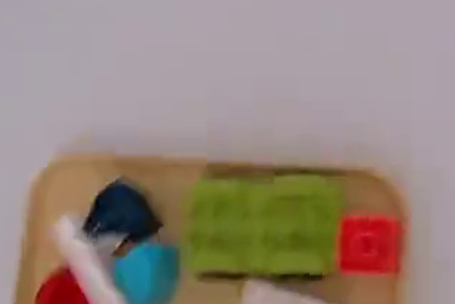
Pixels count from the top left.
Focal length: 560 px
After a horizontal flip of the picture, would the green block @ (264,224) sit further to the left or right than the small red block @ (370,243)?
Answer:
Right
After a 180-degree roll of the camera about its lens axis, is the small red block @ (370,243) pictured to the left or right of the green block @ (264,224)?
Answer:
Left
